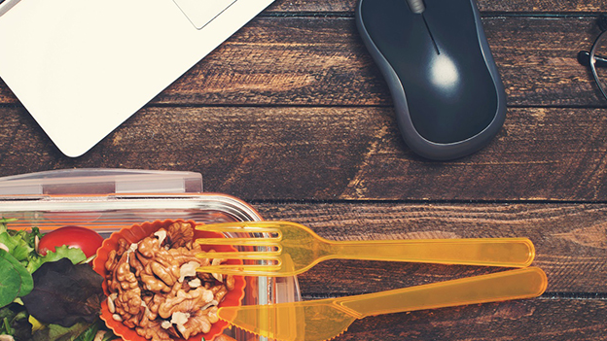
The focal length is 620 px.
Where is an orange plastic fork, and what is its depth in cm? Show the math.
Location: (315, 249)
Endpoints: (198, 240), (533, 252)
Size in the image = √((533 - 198)² + (252 - 240)²) = 335 px
Physical size ≈ 16.1 cm
Depth = focal length × physical size / size in the image = 620 × 16.1 / 335 = 29.8 cm
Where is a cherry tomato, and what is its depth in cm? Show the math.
Location: (71, 240)
Endpoints: (40, 241), (103, 239)
Size in the image = √((103 - 40)² + (241 - 239)²) = 63 px
Physical size ≈ 3.0 cm
Depth = focal length × physical size / size in the image = 620 × 3.0 / 63 = 29.5 cm
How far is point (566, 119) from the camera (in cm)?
32.7
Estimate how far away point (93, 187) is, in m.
0.293
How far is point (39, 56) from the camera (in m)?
0.305
